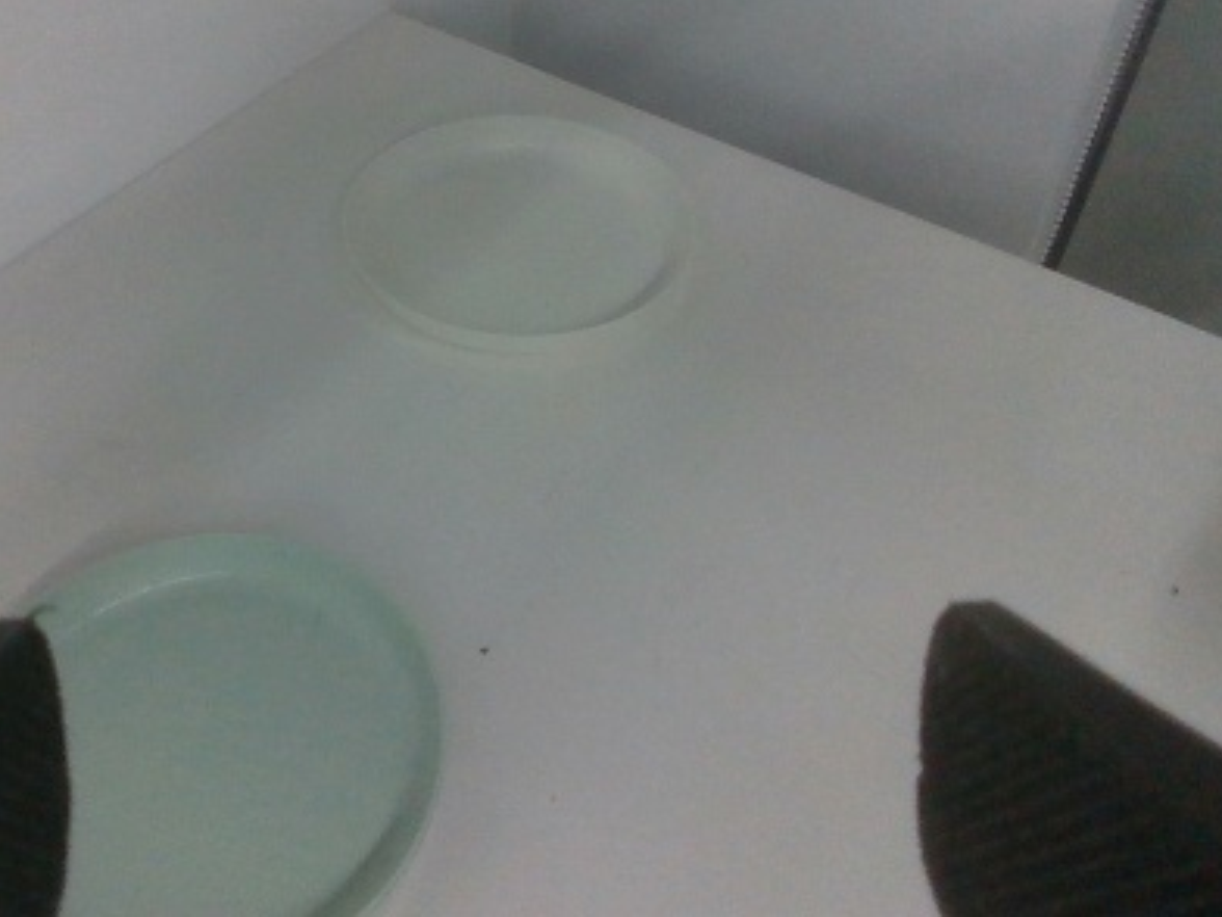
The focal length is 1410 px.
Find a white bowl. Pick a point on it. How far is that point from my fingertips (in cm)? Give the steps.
Where the fingertips would meet: pixel (491, 724), depth ≈ 11.9 cm
White bowl: pixel (509, 232), depth ≈ 78.2 cm
Forward = object depth - fingertip depth = 78.2 - 11.9 = 66.3 cm
Right of the fingertips ≈ 3.2 cm
Down from the fingertips ≈ -10.0 cm
Total distance = sqrt(forward^2 + right^2 + down^2) = sqrt(66.3^2 + 3.2^2 + (-10.0)^2) = 67.1 cm
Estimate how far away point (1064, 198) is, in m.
0.88
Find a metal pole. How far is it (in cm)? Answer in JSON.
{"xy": [1148, 10], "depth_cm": 79.8}
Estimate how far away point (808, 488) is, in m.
0.64
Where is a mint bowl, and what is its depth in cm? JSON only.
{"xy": [229, 762], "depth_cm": 56.8}
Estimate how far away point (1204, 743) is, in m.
0.09
